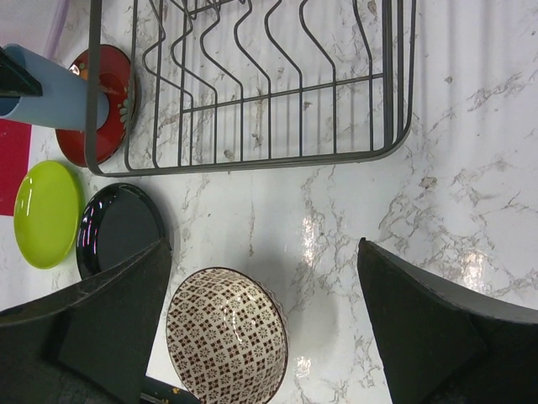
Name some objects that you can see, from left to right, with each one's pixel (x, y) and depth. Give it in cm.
- green plate: [47, 211]; 47.0 cm
- red plate: [115, 66]; 41.3 cm
- black plate: [120, 220]; 40.1 cm
- brown patterned bowl: [227, 338]; 24.8 cm
- gray metal dish rack: [388, 108]; 27.6 cm

